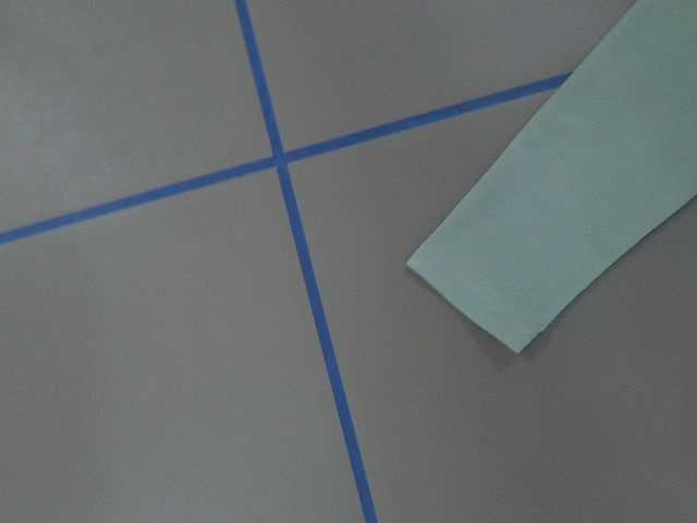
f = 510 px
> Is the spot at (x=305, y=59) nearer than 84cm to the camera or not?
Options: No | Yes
Yes
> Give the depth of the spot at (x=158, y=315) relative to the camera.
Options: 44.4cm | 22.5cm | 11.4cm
44.4cm
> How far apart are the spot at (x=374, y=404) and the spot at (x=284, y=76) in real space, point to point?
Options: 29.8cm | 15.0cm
29.8cm
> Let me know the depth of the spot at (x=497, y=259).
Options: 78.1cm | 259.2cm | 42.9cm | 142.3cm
42.9cm
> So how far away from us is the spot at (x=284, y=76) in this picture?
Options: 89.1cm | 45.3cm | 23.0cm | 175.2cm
45.3cm
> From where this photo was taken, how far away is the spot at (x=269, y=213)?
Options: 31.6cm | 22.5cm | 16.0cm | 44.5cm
44.5cm
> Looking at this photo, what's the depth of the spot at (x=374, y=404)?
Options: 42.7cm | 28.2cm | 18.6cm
42.7cm
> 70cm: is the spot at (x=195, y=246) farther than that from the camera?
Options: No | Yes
No
